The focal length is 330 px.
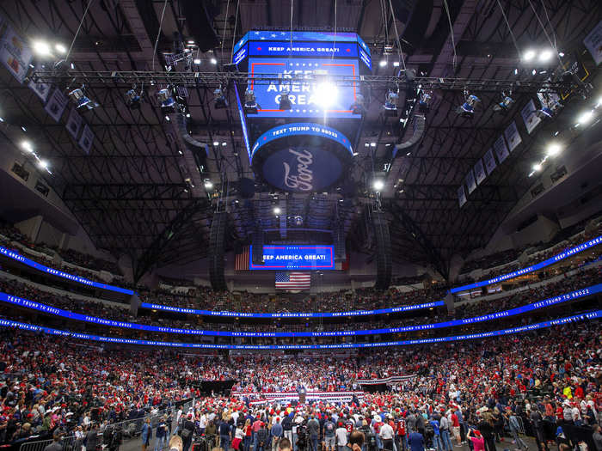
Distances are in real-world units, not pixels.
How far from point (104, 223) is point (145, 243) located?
4968 millimetres

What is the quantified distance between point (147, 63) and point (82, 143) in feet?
24.7

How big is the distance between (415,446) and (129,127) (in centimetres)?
2216

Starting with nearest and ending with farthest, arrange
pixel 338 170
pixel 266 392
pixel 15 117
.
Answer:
1. pixel 338 170
2. pixel 15 117
3. pixel 266 392

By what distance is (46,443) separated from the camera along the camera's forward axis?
952 centimetres

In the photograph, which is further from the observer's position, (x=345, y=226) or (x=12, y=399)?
(x=345, y=226)

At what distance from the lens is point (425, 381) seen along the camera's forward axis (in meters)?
27.3

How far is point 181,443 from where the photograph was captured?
4.10 metres

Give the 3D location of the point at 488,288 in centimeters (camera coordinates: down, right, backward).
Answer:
(690, 2055, -3647)

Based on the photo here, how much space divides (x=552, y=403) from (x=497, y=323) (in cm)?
2357

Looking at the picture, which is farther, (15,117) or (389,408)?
(15,117)

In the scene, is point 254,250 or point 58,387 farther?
point 254,250

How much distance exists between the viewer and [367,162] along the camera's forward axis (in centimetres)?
2378

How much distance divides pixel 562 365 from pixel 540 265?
12.1 metres

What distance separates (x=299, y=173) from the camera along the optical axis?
1419cm

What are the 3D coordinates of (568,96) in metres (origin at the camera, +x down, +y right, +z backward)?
(-4.73, 9.82, -12.16)

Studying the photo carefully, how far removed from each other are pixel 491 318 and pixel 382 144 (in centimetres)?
1888

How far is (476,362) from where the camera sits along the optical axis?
2717cm

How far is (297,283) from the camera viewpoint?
39.3 metres

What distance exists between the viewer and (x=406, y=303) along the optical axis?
38531 millimetres

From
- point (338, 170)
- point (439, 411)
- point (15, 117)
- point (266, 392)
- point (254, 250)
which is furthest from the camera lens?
point (254, 250)

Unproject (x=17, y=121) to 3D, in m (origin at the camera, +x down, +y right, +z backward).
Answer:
(-6.53, -17.78, -20.83)

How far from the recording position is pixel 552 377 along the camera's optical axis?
16.0 meters
